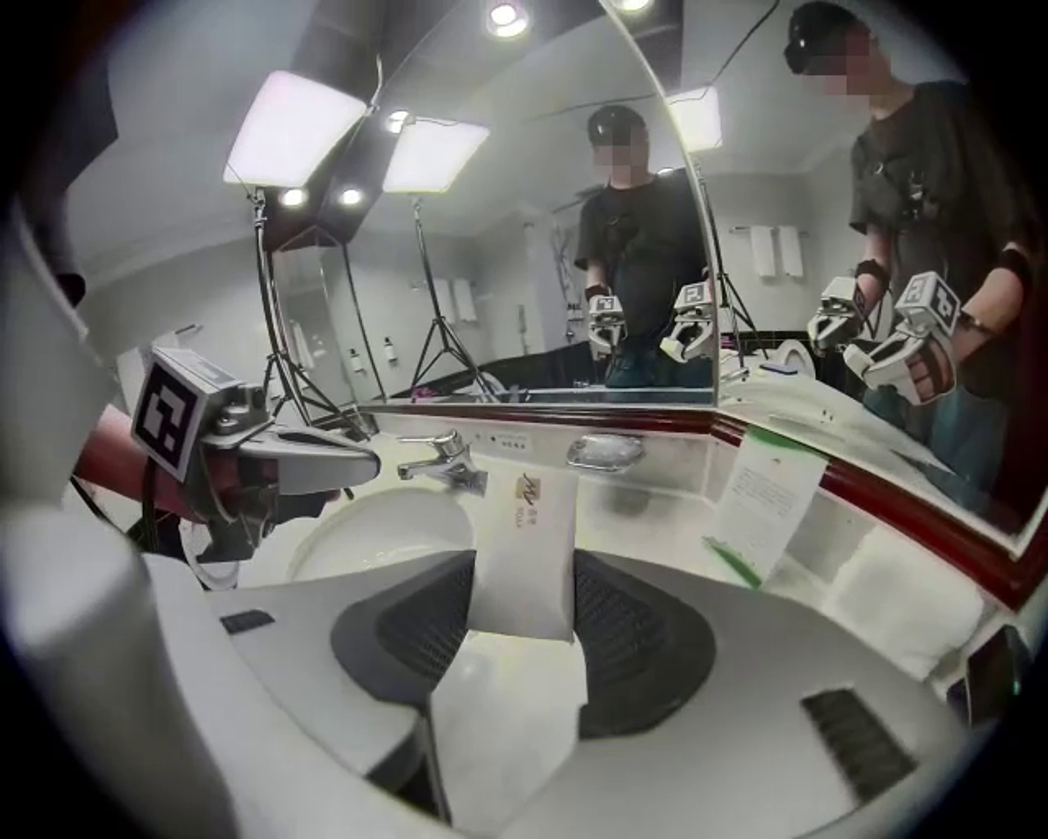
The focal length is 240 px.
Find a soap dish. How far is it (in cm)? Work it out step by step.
Location: (605, 451)
Edges: (567, 453), (644, 453)
Size in pixels = 644 - 567 = 77 px
Physical size ≈ 11.0 cm
Distance from the camera = focal length · physical size / size in pixels = 240 · 11.0 / 77 = 34.3 cm
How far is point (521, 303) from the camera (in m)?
2.009
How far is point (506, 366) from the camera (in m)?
2.328
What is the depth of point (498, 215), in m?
1.756
